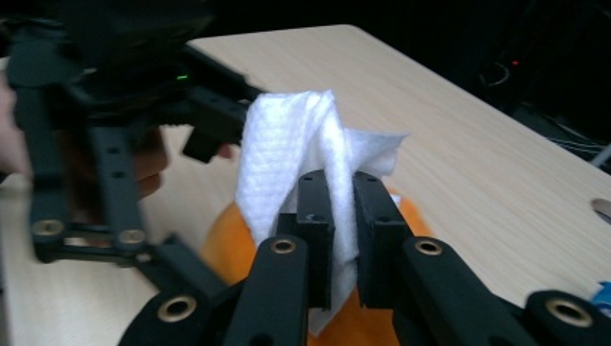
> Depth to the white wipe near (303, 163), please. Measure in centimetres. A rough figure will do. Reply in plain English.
Roughly 10 centimetres.
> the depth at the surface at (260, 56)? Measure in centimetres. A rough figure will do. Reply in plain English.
The camera is 50 centimetres from the surface at (260, 56).
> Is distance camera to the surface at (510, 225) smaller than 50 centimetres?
Yes.
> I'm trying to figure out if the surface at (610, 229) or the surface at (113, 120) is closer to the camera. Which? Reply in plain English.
The surface at (113, 120) is the nearer one.
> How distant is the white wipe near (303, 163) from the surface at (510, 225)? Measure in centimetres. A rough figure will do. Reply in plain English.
Straight line: 30 centimetres.
